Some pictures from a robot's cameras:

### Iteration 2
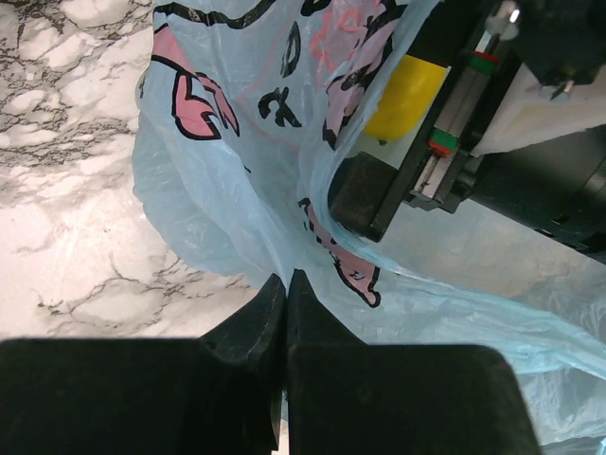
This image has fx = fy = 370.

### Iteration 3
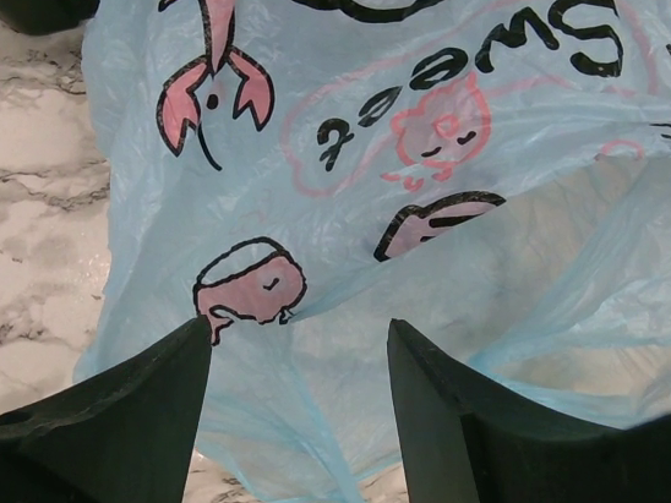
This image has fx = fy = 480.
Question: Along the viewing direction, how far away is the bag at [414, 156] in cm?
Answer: About 16.8 centimetres.

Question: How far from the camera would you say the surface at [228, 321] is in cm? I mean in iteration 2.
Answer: About 9.2 centimetres.

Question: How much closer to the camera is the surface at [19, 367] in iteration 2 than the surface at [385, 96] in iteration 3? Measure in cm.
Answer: 16.7 centimetres.

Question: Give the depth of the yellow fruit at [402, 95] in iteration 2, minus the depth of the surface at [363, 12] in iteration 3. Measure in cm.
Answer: 4.7 centimetres.

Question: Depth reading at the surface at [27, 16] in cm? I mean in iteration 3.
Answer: About 27.6 centimetres.

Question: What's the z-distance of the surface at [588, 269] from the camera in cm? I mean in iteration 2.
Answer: About 33.4 centimetres.

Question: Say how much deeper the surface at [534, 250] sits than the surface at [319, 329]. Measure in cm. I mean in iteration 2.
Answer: About 23.4 centimetres.

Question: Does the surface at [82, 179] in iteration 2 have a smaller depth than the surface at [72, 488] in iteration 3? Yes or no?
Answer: No.

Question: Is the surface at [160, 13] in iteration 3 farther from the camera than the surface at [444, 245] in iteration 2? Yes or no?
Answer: No.

